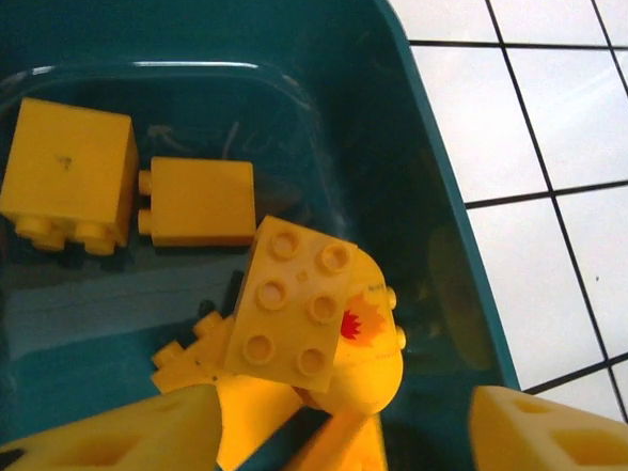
The orange lego at (72, 165): left or right of the hand?
left
What's the along-axis gap between the gripper tips and the orange lego at (72, 165)?
~6.3 cm
In the tool frame, where vertically is the orange lego at (72, 165) compared with the gripper's line of pointing?
3.8 cm up
